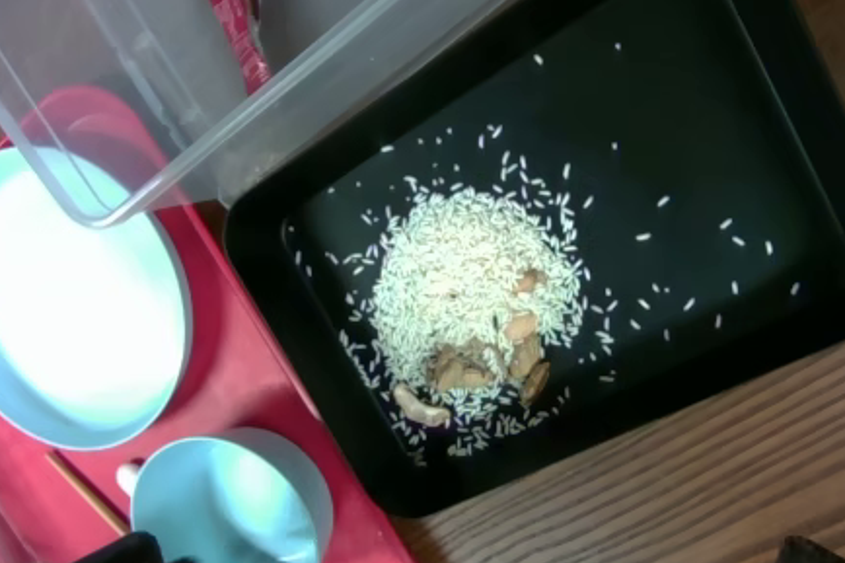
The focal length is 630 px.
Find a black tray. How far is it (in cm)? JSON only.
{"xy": [678, 75], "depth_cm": 28.2}
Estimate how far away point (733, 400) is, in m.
0.312
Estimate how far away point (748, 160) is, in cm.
28.3
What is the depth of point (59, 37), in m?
0.294
